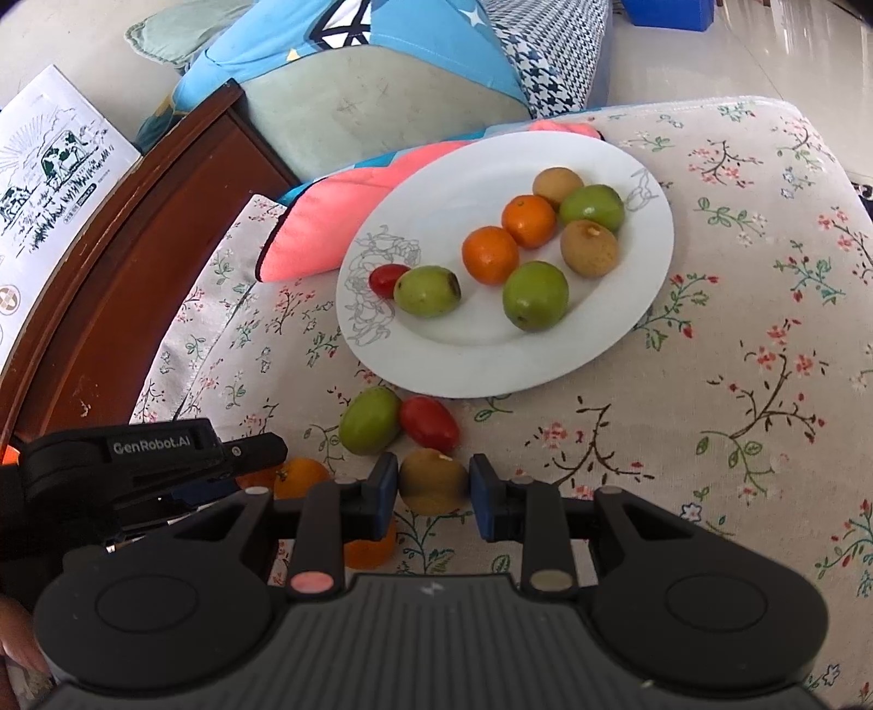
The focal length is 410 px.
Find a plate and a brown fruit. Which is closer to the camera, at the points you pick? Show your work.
Plate: at (491, 366), depth ≈ 18.2 cm
Brown fruit: at (433, 480), depth ≈ 12.5 cm
Comparison: 12.5 < 18.2
Closer to the camera: brown fruit
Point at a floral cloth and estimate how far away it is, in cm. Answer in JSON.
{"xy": [709, 437], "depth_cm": 13.1}
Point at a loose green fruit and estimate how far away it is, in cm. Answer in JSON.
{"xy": [370, 420], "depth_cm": 18.6}
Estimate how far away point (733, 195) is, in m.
0.175
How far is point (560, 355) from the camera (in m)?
0.168
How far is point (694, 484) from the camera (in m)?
0.126
